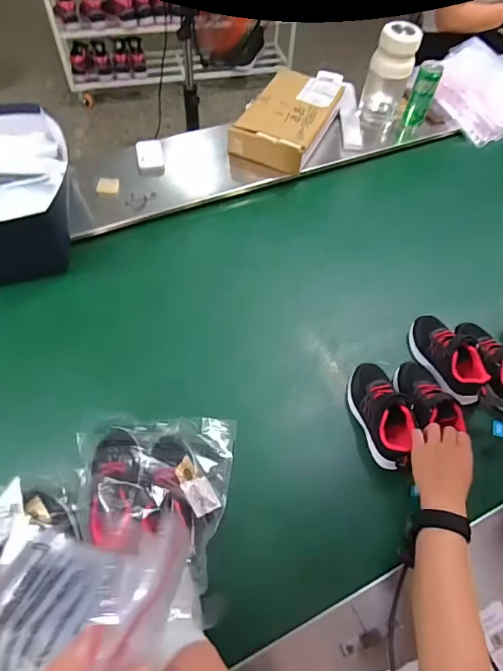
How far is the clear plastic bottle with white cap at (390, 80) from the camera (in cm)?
105.6
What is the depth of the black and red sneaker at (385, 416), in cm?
69.7
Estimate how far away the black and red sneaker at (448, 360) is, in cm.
76.5
